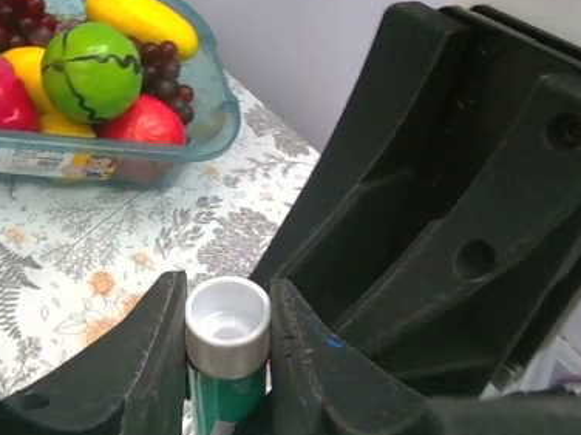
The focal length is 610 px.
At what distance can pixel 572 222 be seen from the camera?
14.4 centimetres

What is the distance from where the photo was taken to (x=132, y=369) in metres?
0.085

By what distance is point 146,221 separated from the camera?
21.73 inches

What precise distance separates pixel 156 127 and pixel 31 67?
0.386ft

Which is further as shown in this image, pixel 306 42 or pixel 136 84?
pixel 306 42

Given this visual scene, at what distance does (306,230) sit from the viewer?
0.162 m

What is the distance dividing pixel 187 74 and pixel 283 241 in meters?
0.488

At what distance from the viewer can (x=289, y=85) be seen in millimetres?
760

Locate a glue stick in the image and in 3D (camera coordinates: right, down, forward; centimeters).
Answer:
(226,323), at (-1.4, 2.4, 13.5)

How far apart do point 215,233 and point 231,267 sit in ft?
0.128

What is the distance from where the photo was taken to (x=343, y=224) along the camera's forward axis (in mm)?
163

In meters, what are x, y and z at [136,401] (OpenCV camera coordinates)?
(-0.019, 0.023, 0.073)

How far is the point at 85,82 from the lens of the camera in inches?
18.00

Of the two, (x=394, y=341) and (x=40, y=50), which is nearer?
(x=394, y=341)

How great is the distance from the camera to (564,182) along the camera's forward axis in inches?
5.20

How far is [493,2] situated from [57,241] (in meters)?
0.420

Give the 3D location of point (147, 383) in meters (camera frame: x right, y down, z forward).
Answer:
(-0.019, 0.022, 0.080)

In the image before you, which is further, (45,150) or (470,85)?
(45,150)
